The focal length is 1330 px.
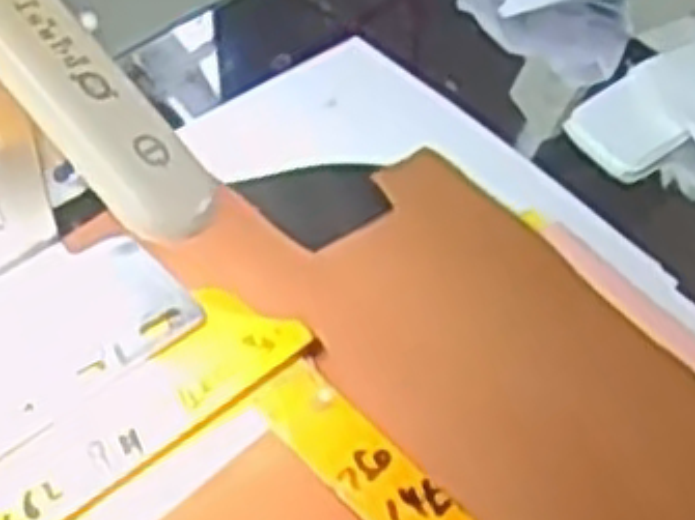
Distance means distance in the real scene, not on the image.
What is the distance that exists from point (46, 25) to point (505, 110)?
0.40 m

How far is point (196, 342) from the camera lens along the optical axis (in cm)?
43.7

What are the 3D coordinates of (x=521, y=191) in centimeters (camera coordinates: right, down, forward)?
(6.6, -2.6, 49.7)

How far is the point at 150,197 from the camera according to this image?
31.7 centimetres

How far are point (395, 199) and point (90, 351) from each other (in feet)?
0.43

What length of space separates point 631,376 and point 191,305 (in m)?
0.15

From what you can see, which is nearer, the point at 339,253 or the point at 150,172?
the point at 150,172

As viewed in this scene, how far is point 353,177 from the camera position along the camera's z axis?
0.51m

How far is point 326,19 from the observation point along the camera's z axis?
56.1 cm

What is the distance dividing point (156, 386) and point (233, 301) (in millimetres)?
42

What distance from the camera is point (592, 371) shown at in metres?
0.46

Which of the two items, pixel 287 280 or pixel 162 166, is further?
pixel 287 280

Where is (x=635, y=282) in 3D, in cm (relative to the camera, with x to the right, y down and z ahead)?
(10.3, 0.8, 46.9)

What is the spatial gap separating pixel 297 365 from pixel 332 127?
4.80 inches

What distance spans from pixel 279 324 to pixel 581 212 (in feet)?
0.41

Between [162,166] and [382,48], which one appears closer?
[162,166]

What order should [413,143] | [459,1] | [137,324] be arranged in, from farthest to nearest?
[459,1]
[413,143]
[137,324]

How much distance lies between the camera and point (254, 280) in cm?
47.3

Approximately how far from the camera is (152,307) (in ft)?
1.45

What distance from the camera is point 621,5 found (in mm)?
573

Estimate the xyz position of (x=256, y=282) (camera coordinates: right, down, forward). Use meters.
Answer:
(-0.032, 0.008, 0.472)

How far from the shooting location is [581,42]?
1.933ft

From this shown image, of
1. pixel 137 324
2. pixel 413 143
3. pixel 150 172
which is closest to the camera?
pixel 150 172
